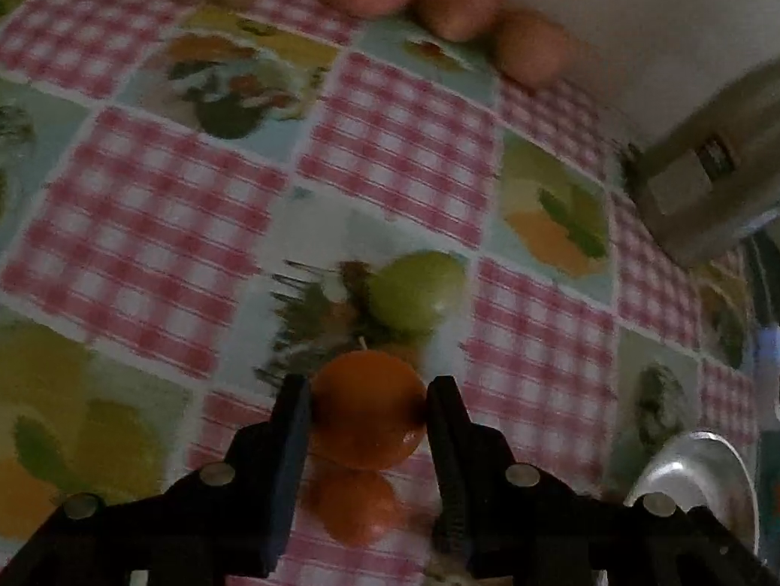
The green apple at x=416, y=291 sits 217mm from the camera.
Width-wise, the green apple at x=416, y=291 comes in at 47mm.
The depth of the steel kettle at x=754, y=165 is 260mm.
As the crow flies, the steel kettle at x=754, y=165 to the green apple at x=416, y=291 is 300mm.
